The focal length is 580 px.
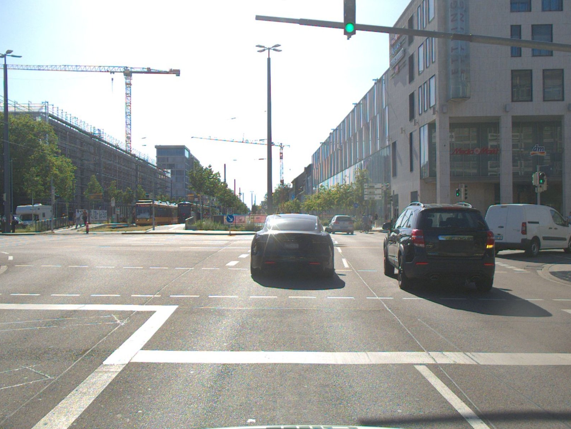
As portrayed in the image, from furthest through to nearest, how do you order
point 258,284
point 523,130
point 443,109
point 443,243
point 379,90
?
point 379,90 → point 523,130 → point 443,109 → point 258,284 → point 443,243

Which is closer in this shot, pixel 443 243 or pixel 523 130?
pixel 443 243

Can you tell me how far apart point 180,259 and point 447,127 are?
3495cm

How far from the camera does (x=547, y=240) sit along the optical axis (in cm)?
2084

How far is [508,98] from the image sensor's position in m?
47.5

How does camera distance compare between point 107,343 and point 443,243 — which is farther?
point 443,243

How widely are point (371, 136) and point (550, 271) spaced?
205 feet

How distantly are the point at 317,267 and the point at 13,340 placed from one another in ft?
22.6

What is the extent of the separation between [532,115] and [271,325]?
46200 mm

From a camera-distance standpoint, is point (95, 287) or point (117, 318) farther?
point (95, 287)

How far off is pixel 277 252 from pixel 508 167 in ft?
131

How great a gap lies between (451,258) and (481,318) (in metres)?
2.35

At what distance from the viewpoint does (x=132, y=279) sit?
12868 mm

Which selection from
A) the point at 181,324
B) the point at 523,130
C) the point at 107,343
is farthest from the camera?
the point at 523,130

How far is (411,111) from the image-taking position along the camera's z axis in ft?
187

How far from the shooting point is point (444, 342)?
22.8 ft

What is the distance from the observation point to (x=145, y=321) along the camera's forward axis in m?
8.10

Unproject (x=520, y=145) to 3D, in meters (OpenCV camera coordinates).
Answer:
(20.60, -5.78, 50.70)

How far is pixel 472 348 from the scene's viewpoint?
6.75 m

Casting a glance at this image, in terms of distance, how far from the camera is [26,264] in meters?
15.7

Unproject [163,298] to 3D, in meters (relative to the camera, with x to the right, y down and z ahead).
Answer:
(-2.15, 1.41, 10.16)

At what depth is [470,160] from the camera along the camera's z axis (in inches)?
2002

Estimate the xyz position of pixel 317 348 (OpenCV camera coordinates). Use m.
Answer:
(0.37, 1.48, 6.68)
